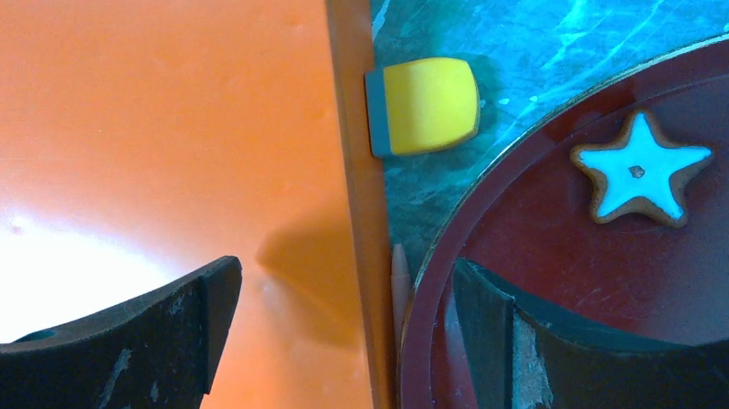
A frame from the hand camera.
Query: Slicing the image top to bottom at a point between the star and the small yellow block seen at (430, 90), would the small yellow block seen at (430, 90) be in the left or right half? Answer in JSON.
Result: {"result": "left"}
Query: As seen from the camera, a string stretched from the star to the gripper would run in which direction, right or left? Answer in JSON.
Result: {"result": "left"}
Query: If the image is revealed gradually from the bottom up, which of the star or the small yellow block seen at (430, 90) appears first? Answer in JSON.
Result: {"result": "the star"}
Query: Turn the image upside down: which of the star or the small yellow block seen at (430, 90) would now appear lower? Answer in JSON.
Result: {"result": "the small yellow block"}
